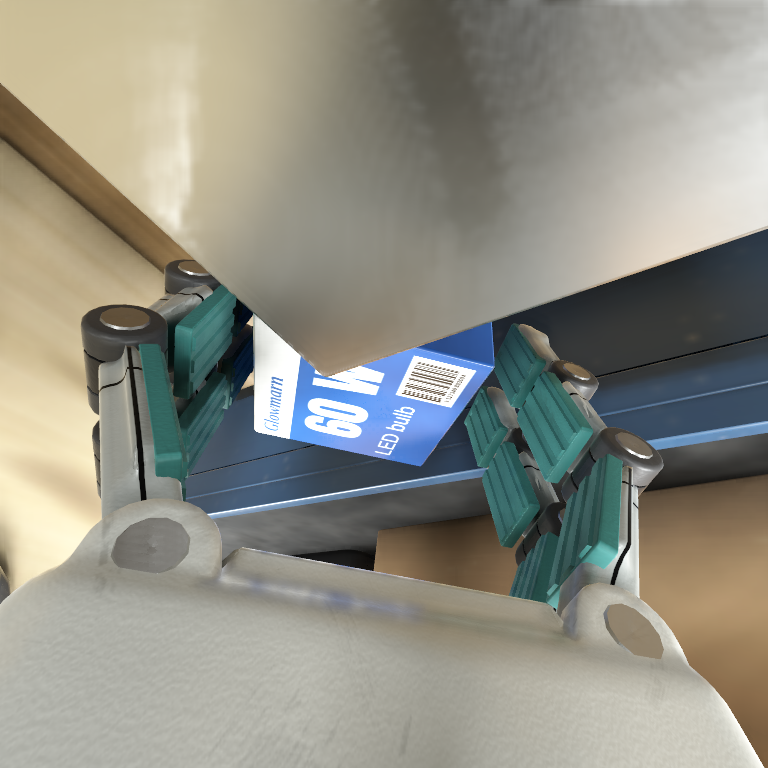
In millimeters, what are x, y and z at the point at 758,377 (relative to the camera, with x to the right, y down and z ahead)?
(141, -2, 159)

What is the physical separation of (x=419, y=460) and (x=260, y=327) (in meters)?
0.08

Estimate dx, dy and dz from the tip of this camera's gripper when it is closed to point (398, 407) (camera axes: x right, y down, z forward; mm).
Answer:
(7, 14, -18)

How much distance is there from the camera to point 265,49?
0.103 ft

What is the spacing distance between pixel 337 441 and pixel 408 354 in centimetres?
5.5

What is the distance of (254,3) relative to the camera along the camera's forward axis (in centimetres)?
2.9

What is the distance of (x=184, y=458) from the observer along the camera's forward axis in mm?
63

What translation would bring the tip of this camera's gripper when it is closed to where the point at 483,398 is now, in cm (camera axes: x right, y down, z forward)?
(4.1, 1.2, 1.5)

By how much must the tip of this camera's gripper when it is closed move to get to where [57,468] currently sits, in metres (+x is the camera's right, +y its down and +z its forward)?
(-0.132, 0.042, 0.025)

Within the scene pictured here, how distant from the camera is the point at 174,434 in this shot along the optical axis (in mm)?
64

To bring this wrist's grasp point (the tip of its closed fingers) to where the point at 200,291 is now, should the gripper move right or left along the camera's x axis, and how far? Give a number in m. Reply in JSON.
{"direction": "left", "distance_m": 0.043}

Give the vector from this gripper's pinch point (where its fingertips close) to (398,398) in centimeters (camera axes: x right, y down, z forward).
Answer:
(0.7, 1.1, -2.2)

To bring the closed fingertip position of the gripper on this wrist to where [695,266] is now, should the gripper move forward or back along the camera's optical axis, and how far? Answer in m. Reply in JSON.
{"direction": "forward", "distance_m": 0.052}

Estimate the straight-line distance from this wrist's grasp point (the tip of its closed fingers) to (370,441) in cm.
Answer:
2.7

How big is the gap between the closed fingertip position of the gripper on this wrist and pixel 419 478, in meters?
0.09

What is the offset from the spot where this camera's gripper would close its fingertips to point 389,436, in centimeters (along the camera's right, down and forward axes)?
(0.4, 2.5, -0.3)

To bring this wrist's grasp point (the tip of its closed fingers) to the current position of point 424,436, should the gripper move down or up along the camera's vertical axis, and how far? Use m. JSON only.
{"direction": "down", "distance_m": 0.025}

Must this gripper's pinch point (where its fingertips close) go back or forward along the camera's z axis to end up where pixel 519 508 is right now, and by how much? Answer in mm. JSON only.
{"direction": "back", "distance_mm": 29}

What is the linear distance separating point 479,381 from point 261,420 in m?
0.08

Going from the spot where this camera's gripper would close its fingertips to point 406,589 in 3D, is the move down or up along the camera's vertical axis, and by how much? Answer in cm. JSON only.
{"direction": "down", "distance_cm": 3.4}
